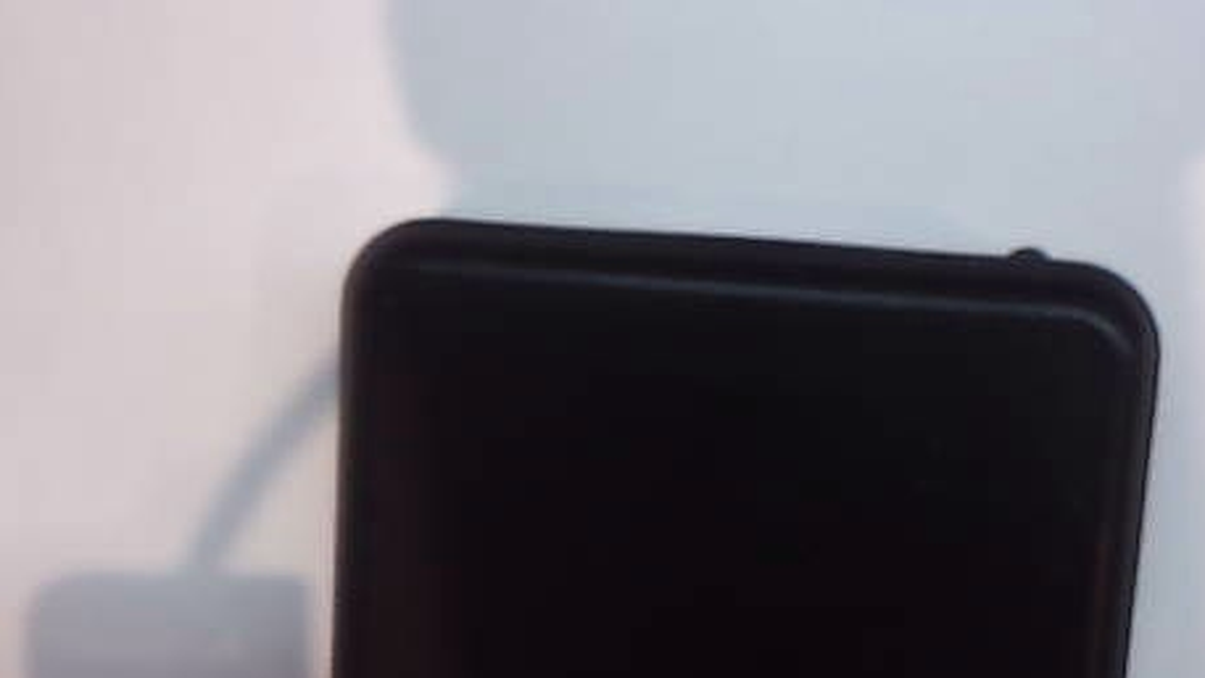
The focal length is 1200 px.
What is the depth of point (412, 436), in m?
0.101
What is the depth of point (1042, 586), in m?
0.100
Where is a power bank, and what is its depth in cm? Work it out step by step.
Position in the image: (744, 671)
Edges: (335, 654), (1125, 676)
Apparent size = √((1125 - 335)² + (676 - 654)²) = 790 px
Actual size ≈ 6.8 cm
Distance = focal length × actual size / apparent size = 1200 × 6.8 / 790 = 10.3 cm
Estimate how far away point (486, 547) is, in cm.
10.2
